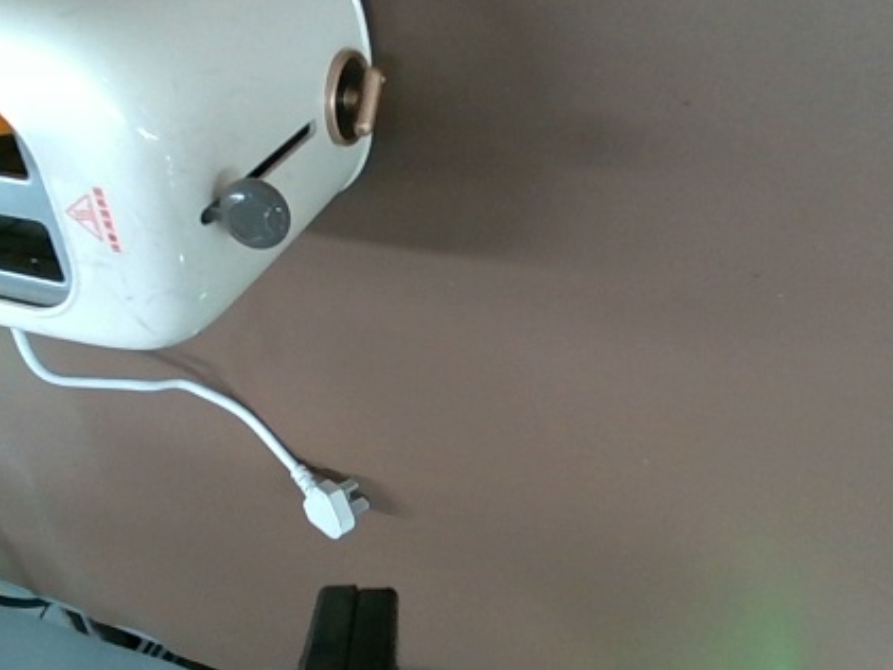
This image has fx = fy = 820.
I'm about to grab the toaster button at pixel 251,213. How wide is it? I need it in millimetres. 25 millimetres
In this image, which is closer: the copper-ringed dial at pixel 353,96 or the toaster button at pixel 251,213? the toaster button
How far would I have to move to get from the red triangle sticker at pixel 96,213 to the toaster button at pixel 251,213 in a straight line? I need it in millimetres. 50 millimetres
